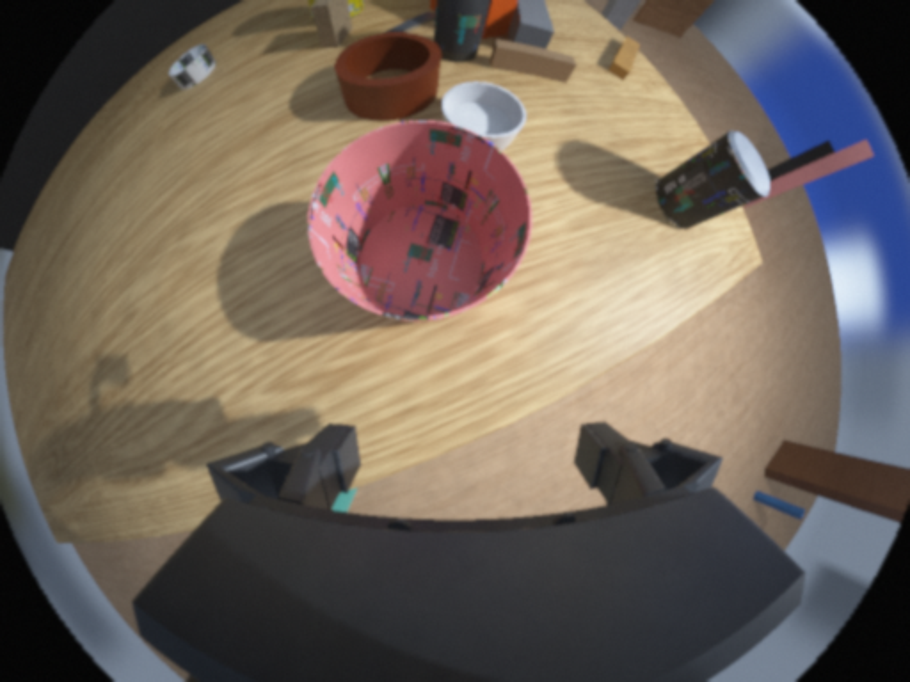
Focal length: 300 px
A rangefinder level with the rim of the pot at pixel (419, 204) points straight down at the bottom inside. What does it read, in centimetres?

approximately 9.3 centimeters

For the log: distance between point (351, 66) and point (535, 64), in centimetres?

approximately 19.5 centimeters

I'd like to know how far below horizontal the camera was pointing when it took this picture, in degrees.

approximately 84 degrees

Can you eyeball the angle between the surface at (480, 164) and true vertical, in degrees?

approximately 3 degrees

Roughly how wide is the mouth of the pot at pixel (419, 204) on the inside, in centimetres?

approximately 10.6 centimeters

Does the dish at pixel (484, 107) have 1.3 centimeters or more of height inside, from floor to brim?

yes

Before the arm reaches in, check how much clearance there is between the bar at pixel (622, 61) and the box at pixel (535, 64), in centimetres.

approximately 9.3 centimeters

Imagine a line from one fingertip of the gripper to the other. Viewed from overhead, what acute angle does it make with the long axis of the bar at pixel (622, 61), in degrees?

approximately 61 degrees

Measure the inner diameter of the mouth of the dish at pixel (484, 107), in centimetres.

approximately 6.7 centimeters

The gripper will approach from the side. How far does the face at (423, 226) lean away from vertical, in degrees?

approximately 90 degrees

